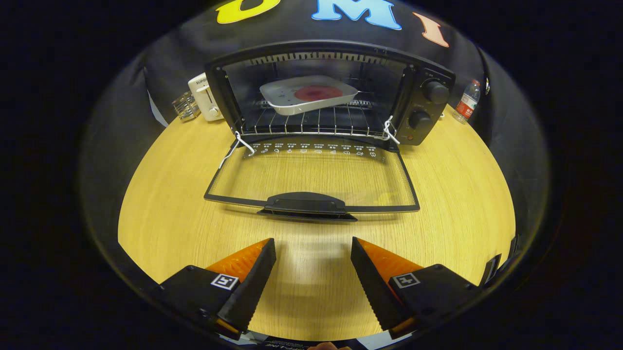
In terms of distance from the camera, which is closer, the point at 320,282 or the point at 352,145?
the point at 320,282

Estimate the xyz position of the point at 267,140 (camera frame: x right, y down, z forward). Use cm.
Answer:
(-8.6, -7.5, 26.5)

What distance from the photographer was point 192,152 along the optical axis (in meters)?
0.27

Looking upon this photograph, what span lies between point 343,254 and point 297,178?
0.12m

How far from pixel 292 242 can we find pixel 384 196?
12.9cm

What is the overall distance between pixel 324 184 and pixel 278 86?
269 mm

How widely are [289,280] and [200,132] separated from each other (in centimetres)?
42.5

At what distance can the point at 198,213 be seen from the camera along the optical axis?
0.576 ft

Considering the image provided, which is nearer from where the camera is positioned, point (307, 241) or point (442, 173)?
point (307, 241)

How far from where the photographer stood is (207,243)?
14.6 cm

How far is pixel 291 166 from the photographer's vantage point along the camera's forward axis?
223 millimetres

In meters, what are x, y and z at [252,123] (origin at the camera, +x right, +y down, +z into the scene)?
(-0.106, -0.103, 0.233)

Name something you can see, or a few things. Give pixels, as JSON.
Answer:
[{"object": "table", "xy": [462, 204]}]

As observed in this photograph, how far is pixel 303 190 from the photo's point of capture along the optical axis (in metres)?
0.19

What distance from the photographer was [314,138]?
263 millimetres

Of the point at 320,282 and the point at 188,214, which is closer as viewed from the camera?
the point at 320,282

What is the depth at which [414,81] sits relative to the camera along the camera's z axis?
12.7 centimetres

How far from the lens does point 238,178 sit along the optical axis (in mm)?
212
